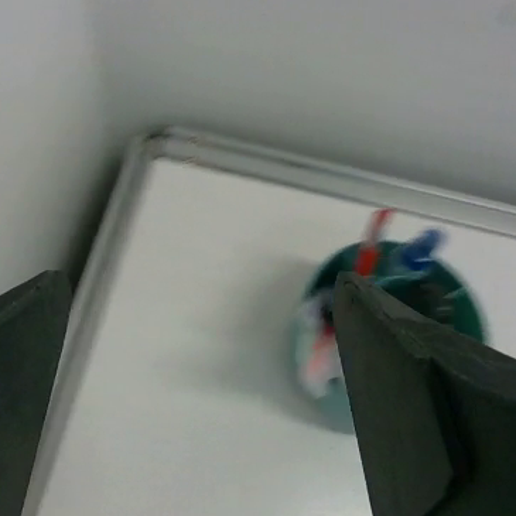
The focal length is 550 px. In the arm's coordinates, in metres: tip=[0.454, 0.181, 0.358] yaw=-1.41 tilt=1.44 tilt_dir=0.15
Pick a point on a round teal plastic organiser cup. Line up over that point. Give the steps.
Round teal plastic organiser cup: pixel (465, 313)
Where the gripper would land: (180, 467)
Offset right in the picture ≈ 0.229 m
Offset up in the picture ≈ 0.105 m
Picture right, in the arm's axes = (cos(yaw), sin(yaw)) = (cos(-1.41), sin(-1.41)) = (0.160, -0.987)
Picture up, in the arm's axes = (-sin(yaw), cos(yaw)) = (0.987, 0.160)
Move = offset right × picture right + offset up × picture up = 0.229 × (0.160, -0.987) + 0.105 × (0.987, 0.160) = (0.140, -0.209) m
Goal = tip + move = (0.454, 0.181) + (0.140, -0.209) = (0.594, -0.028) m
Length of the move = √(0.140² + (-0.209)²) = 0.252 m
Lined up already (within 0.02 m)? 0.252 ≥ 0.02, so no
